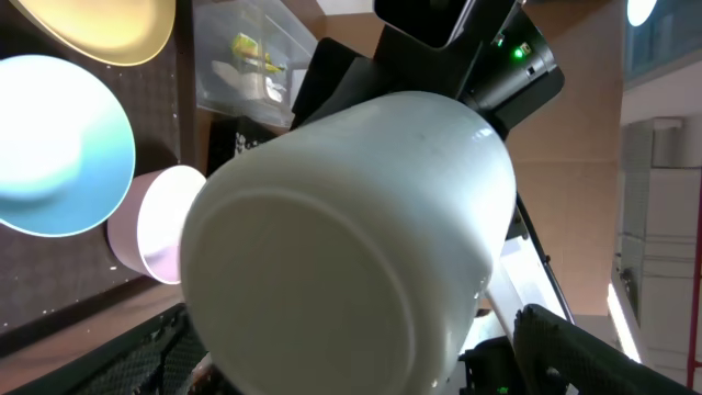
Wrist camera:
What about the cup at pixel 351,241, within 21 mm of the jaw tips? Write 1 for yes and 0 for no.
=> 0
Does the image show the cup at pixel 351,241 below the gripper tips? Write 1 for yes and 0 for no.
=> 0
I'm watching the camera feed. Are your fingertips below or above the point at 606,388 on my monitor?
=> above
